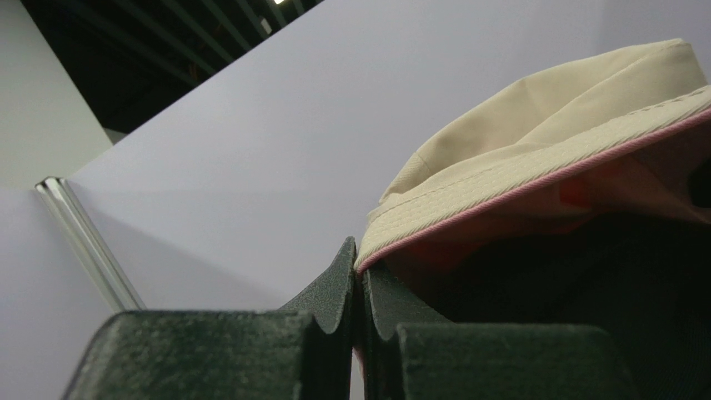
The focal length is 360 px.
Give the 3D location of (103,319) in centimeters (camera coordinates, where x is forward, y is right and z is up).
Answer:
(57.2, -41.2, -18.6)

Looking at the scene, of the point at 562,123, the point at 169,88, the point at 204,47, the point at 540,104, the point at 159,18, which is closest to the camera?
the point at 562,123

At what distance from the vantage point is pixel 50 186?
0.614 metres

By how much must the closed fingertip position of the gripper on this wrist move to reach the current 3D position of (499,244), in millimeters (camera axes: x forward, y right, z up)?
(28, 69, -1)

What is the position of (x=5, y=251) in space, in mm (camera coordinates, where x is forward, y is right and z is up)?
(513, -510, -70)

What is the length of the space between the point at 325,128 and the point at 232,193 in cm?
19.4

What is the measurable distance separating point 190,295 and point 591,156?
63.9 cm

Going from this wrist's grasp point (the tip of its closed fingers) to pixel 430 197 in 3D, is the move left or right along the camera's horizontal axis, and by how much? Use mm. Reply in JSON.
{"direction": "right", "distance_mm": 26}

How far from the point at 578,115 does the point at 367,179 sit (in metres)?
0.451

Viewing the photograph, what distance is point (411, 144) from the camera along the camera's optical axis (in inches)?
23.97

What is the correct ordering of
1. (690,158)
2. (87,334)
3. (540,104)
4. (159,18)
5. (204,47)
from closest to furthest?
(690,158) < (540,104) < (87,334) < (159,18) < (204,47)

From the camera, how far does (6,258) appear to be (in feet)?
1.675

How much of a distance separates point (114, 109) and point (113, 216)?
7.043 ft

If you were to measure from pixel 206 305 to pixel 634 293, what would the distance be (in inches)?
23.74

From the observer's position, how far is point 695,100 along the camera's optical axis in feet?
0.339

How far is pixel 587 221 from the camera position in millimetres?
172

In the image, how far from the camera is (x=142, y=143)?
629 mm

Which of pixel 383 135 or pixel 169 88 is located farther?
pixel 169 88

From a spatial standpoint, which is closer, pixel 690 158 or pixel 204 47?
pixel 690 158

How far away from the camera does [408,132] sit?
24.08 inches

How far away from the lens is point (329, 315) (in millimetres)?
76

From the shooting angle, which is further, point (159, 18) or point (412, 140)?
point (159, 18)

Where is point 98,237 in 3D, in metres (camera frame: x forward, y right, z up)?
(0.619, -0.455, -0.059)

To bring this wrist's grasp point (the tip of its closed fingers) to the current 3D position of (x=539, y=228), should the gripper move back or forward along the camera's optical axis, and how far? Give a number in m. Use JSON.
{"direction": "forward", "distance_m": 0.024}

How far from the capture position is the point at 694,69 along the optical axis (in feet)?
0.508

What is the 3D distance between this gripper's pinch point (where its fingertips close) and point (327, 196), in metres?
0.464

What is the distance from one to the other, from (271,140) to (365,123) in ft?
0.536
